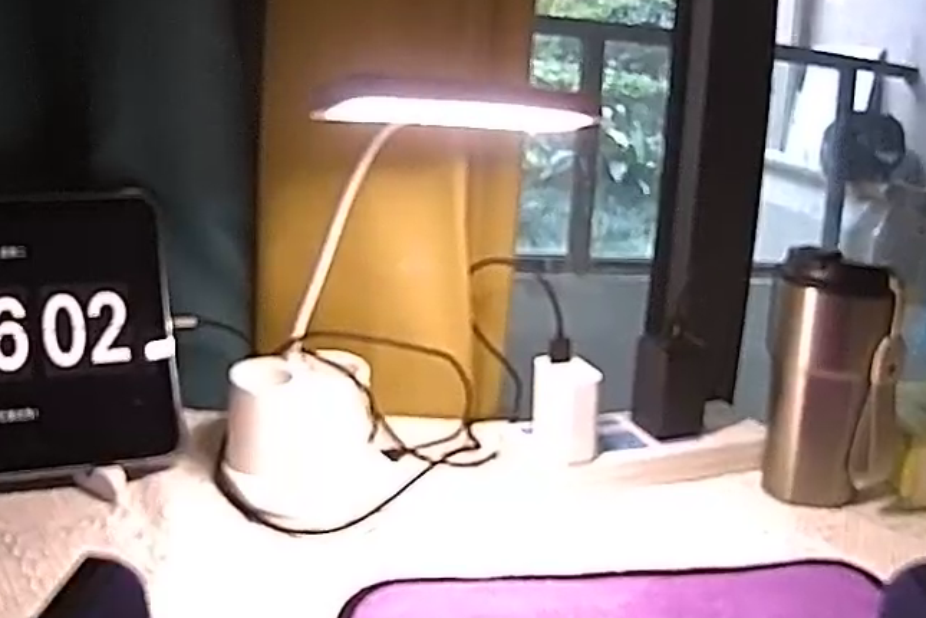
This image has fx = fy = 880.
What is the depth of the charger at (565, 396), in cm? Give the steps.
Actual size ≈ 7.1 cm
Endpoints: (561, 466), (568, 356)
Apparent size = sqrt((568 - 561)^2 + (466 - 356)^2) = 110 px
Distance = focal length * actual size / apparent size = 880 * 7.1 / 110 = 56.8 cm
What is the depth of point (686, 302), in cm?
75.2
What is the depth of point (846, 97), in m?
2.35
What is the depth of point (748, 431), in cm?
62.1
